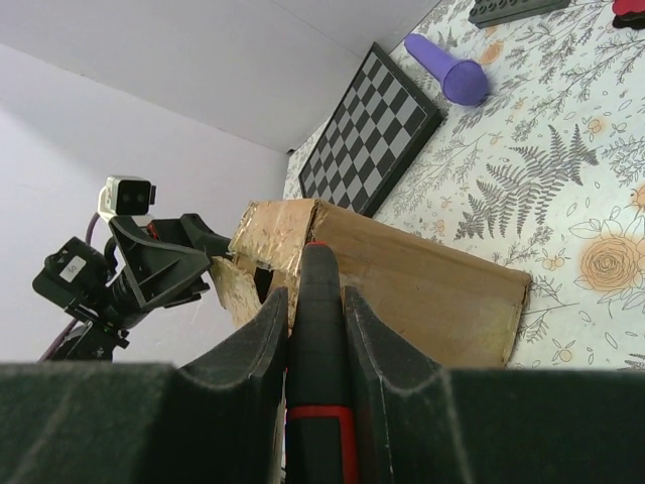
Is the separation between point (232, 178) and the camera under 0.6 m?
no
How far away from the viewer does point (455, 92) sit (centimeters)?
approx. 45.4 cm
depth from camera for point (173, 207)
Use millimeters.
approx. 917 mm
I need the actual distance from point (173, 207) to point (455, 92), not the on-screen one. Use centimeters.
approx. 68.6 cm
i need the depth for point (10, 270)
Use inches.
approx. 28.7 in
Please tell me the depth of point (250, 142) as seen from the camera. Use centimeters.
approx. 106.9 cm
